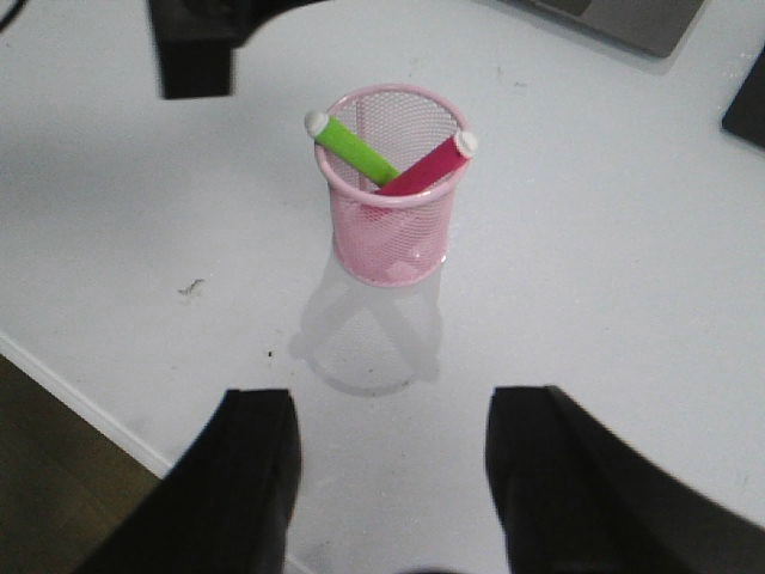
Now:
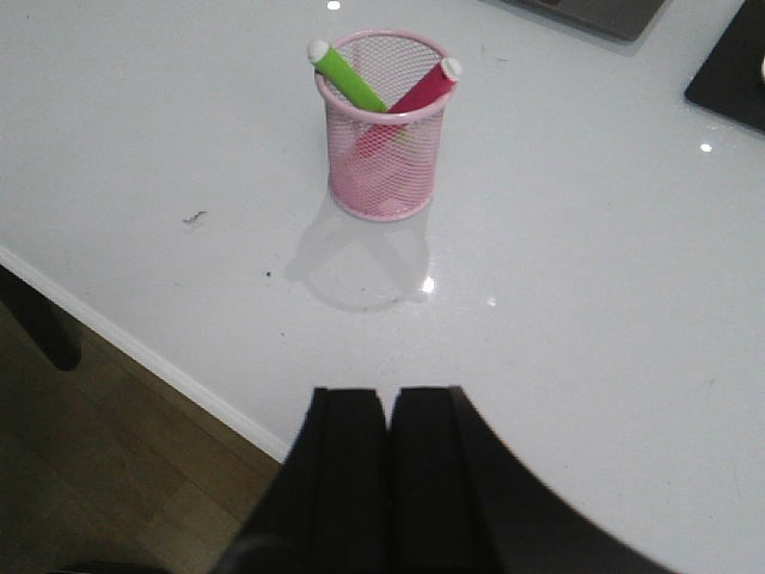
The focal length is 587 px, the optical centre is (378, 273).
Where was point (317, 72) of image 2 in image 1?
[316, 143]
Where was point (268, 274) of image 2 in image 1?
[269, 353]
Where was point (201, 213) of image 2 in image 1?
[197, 281]
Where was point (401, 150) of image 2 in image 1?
[410, 225]
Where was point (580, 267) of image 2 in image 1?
[607, 337]
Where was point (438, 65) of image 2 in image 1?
[450, 138]
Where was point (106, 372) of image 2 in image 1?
hidden
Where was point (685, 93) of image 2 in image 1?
[722, 122]
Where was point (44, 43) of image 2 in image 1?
[26, 79]
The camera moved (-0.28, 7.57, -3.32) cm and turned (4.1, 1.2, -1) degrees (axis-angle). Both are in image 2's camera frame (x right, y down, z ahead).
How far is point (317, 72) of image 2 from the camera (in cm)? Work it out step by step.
Match in image 1: (316, 143)
Lens distortion: small
With the camera's turn undone = (316, 143) rotated by (-4.1, -1.2, 1) degrees = (306, 185)
Parallax in y = 185 - 72 = 113 px
Pixels from centre = 185 - 273 = -88 px
Depth = (focal length * move down - pixels from centre * move ahead) / parallax = (587 * 7.57 - (-88) * (-3.32)) / 113 = (4443.59 - 292.16) / 113 = 4151.43 / 113 = 36.7 cm
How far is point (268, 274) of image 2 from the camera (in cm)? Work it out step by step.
Match in image 1: (269, 353)
Lens distortion: small
With the camera's turn undone = (269, 353) rotated by (-4.1, -1.2, 1) degrees = (253, 395)
Parallax in y = 395 - 274 = 121 px
Pixels from centre = 395 - 273 = 122 px
Depth = (focal length * move down - pixels from centre * move ahead) / parallax = (587 * 7.57 - 122 * (-3.32)) / 121 = (4443.59 - (-405.04)) / 121 = 4848.63 / 121 = 40.1 cm
